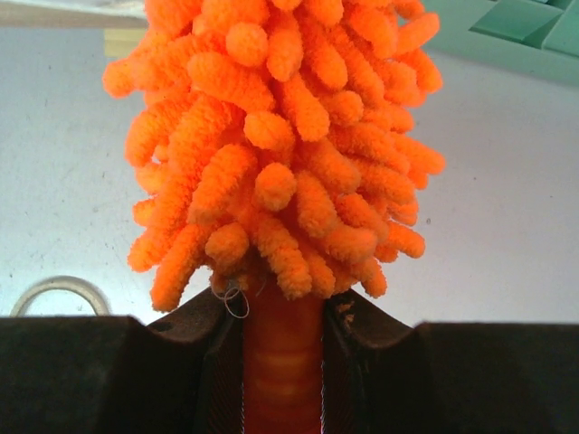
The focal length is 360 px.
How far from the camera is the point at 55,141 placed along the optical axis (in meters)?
0.362

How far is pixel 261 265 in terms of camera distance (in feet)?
0.322

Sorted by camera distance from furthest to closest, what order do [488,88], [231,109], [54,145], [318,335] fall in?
[488,88], [54,145], [318,335], [231,109]

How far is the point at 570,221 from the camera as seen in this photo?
0.410 metres

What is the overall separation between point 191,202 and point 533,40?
43.7cm

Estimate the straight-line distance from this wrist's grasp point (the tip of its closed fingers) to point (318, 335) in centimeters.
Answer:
4.8

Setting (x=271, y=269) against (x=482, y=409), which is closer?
(x=482, y=409)

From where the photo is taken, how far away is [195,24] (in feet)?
0.270

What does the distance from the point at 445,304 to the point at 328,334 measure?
36.0 cm

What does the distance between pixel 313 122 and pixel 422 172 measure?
0.048 m

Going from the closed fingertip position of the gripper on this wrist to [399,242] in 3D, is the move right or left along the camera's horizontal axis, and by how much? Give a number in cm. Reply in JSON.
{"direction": "right", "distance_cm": 3.6}

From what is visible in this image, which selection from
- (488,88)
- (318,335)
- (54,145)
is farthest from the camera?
(488,88)

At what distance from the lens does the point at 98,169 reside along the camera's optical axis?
0.365 metres

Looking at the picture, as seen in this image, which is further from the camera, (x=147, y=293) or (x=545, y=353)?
(x=147, y=293)

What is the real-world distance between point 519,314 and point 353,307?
40.7 cm

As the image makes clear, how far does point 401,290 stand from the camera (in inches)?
15.44

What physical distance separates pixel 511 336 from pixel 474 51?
0.434 meters

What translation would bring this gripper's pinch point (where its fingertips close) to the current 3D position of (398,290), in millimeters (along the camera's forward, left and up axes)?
(242, -122, -59)

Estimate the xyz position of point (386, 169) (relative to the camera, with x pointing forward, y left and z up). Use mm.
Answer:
(99, -27, 14)

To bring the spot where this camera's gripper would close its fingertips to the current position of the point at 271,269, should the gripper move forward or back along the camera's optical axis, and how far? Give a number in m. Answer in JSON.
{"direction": "back", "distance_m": 0.051}

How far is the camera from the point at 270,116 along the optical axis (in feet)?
0.272

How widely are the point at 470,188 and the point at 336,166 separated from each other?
0.366m

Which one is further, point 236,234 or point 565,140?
point 565,140

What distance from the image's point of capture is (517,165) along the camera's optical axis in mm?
404

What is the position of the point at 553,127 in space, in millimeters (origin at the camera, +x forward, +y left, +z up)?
(408, -304, 107)

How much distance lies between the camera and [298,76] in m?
0.087

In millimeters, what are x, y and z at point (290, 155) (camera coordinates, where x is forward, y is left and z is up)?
(90, -1, 17)
